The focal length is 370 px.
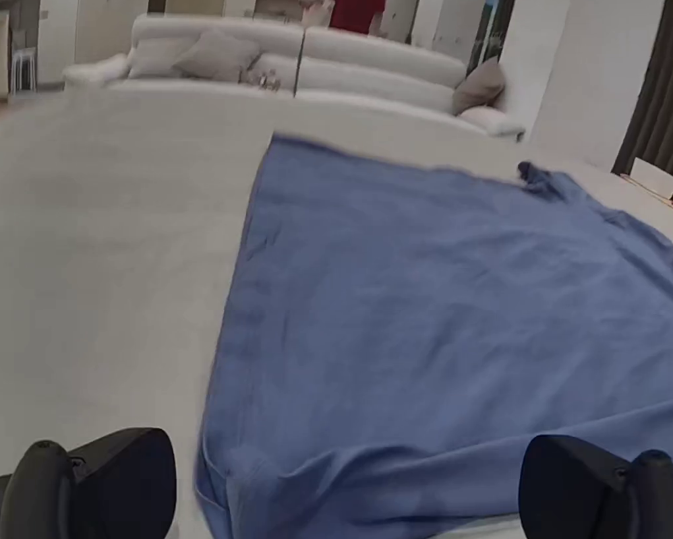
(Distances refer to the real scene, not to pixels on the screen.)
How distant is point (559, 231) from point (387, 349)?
15.13 inches

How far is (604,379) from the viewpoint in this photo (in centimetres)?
23.0

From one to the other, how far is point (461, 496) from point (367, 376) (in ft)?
0.281

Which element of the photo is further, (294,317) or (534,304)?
(534,304)

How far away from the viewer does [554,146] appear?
1963mm

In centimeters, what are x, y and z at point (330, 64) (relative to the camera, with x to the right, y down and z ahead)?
(-4.8, -133.4, 219.9)

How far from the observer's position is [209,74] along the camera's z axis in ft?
6.166

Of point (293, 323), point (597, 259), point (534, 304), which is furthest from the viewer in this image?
point (597, 259)

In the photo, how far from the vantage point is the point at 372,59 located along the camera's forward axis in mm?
2222

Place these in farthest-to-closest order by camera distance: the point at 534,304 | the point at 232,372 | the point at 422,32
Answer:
the point at 422,32
the point at 534,304
the point at 232,372

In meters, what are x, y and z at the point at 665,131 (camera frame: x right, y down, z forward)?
(3.218, -1.368, 2.549)

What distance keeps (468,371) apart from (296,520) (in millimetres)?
143

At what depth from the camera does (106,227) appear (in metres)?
0.282

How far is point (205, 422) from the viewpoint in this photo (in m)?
0.165

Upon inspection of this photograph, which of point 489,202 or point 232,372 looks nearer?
point 232,372

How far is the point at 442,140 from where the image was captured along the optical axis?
0.829 meters

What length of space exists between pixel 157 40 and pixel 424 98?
178.2 centimetres

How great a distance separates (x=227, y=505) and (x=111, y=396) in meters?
0.083

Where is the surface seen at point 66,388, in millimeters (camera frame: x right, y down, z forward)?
(-143, 62, 158)

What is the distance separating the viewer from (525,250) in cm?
38.4

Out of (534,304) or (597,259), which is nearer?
(534,304)

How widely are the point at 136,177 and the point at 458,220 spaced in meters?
0.367

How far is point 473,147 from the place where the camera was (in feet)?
2.829
